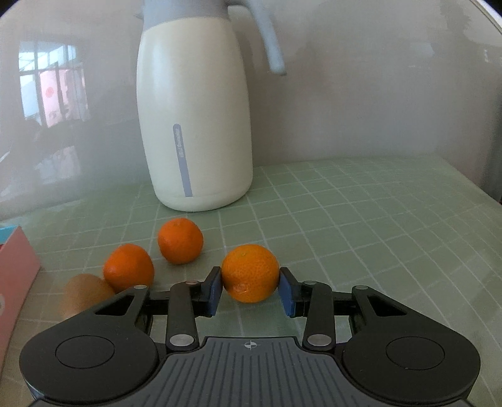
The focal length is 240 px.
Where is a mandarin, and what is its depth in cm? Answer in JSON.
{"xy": [250, 273], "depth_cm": 12.6}
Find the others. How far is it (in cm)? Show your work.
Pixel: (180, 240)
Endpoints: (170, 220), (191, 261)
Span in the image = √((191 − 170)² + (261 − 220)²) = 46 px
Physical span ≈ 3.9 cm
Distance = focal length × physical span ÷ span in the image = 240 × 3.9 ÷ 46 = 20.3 cm
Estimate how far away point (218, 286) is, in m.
0.122
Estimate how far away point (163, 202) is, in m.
0.263
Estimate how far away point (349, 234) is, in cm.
21.8
